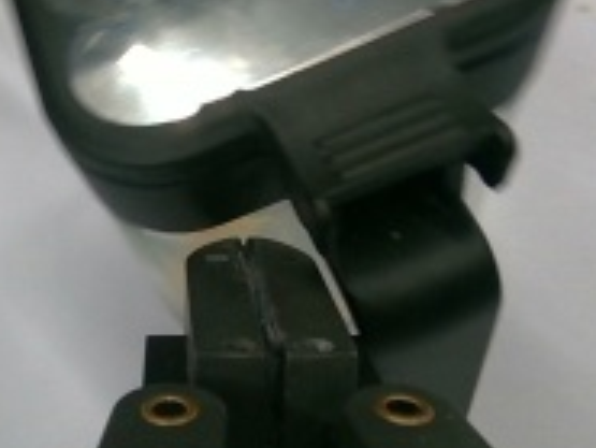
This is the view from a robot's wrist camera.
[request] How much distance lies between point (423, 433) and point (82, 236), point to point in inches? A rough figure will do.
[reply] 5 inches.
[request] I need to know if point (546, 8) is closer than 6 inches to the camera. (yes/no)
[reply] Yes.
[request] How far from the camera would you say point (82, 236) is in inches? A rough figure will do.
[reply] 7 inches.
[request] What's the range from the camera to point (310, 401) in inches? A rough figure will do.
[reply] 3 inches.
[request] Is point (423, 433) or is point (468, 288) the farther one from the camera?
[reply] Point (468, 288).
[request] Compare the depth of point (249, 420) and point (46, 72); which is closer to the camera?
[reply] Point (249, 420).
